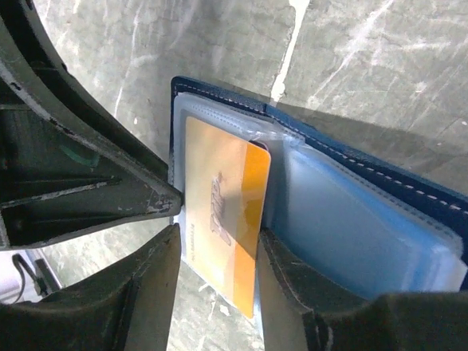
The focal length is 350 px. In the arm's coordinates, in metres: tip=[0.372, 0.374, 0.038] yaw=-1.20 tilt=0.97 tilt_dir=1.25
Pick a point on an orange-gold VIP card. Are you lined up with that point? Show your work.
Orange-gold VIP card: pixel (227, 167)
Going straight down, the gripper lands at: (231, 228)
Error right in the image ~ -0.001 m
Error up in the image ~ 0.028 m
Image right, in the arm's axes = (cos(yaw), sin(yaw)) = (cos(-1.20), sin(-1.20)) = (0.362, -0.932)
Image up, in the arm's axes = (-sin(yaw), cos(yaw)) = (0.932, 0.362)
Move = error right * image right + error up * image up = -0.001 * (0.362, -0.932) + 0.028 * (0.932, 0.362) = (0.026, 0.011) m
Goal = tip + move = (0.372, 0.374) + (0.026, 0.011) = (0.398, 0.385) m
Length of the move = sqrt(0.026**2 + 0.011**2) = 0.028 m
Lined up (within 0.02 m)? 0.028 >= 0.02, so no
